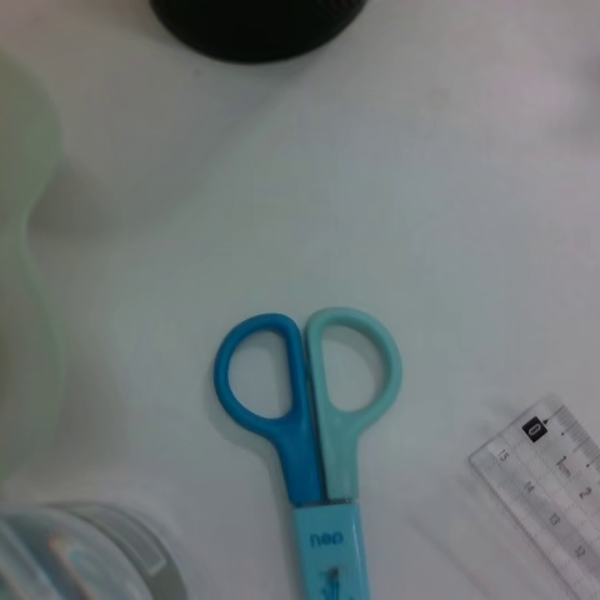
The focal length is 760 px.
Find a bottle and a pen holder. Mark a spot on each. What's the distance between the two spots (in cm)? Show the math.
Bottle: at (73, 550), depth ≈ 12.6 cm
Pen holder: at (228, 30), depth ≈ 24.0 cm
Gap in the image plane ≈ 13.0 cm
Depth gap = 24.0 - 12.6 = 11.4 cm
Straight-line distance = √(gap in the image plane² + depth gap²) = √(13.0² + 11.4²) = 17.3 cm
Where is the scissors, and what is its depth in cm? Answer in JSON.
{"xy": [320, 471], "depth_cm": 21.5}
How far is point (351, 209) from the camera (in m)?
0.236
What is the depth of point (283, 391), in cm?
22.3
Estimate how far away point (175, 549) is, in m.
0.215
